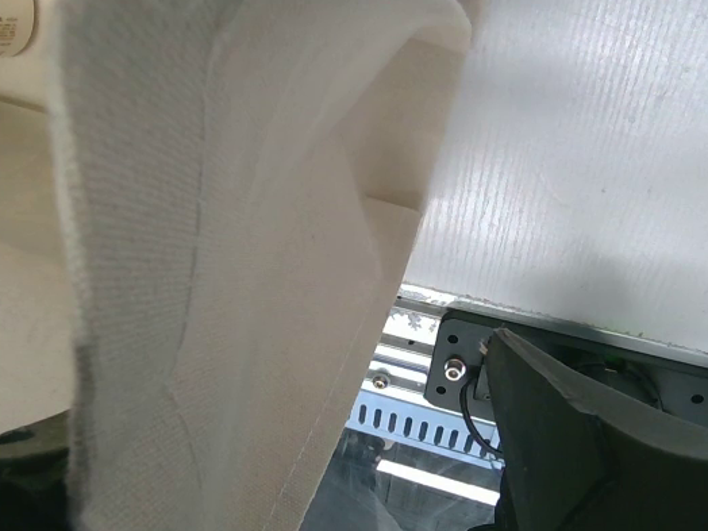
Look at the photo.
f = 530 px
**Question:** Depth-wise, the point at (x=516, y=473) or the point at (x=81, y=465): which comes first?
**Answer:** The point at (x=81, y=465)

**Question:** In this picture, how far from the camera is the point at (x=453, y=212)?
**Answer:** 29.1 centimeters

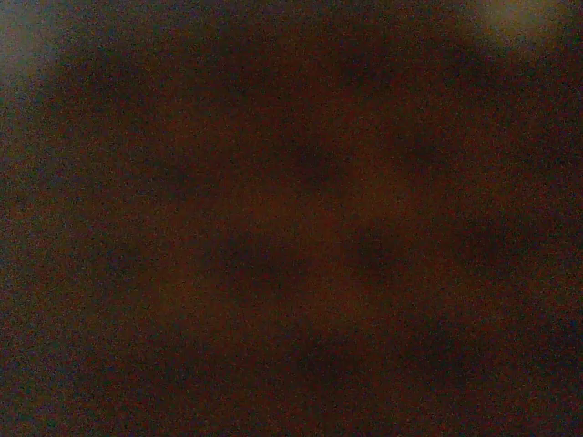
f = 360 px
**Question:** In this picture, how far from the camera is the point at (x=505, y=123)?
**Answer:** 2.2 centimeters

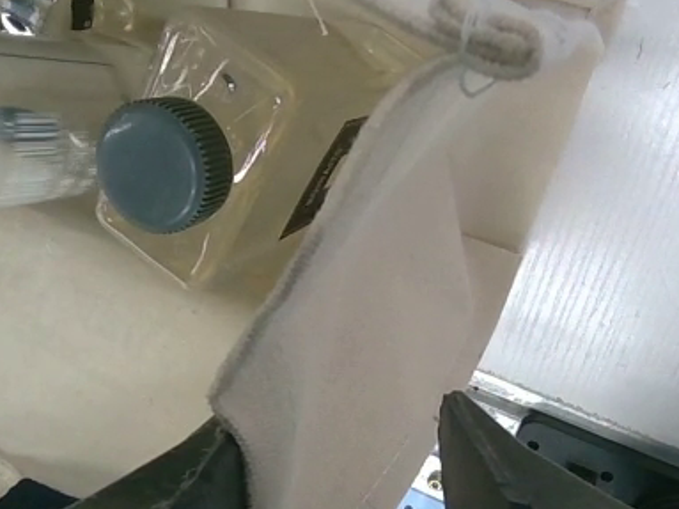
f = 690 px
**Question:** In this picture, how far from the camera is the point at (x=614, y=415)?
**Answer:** 33.8 centimeters

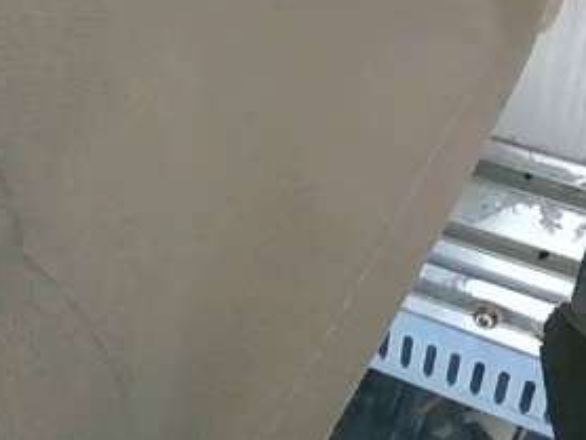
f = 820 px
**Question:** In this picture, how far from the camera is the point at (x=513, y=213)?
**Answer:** 30.1 centimeters

